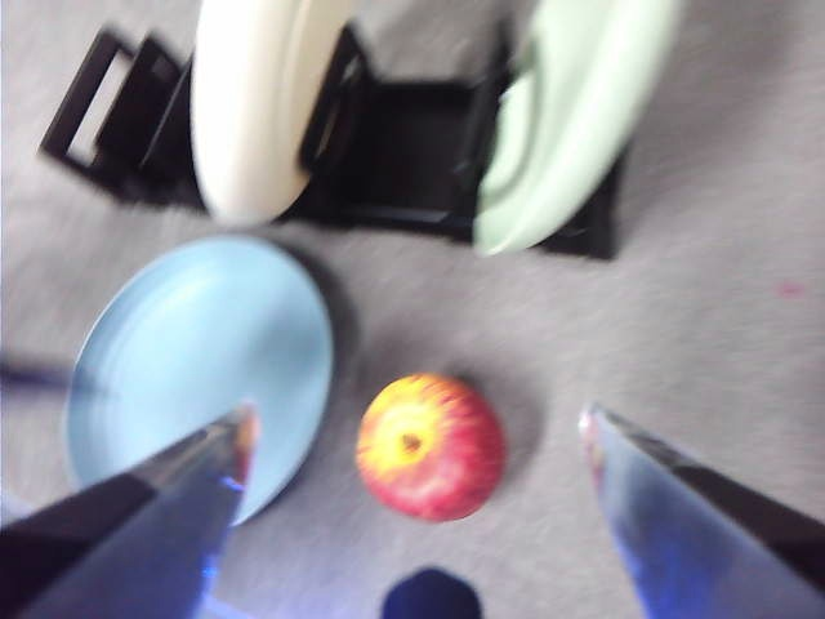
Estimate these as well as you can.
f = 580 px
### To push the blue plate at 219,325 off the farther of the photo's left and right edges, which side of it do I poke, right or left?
Left

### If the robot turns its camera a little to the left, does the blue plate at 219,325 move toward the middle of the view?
Yes

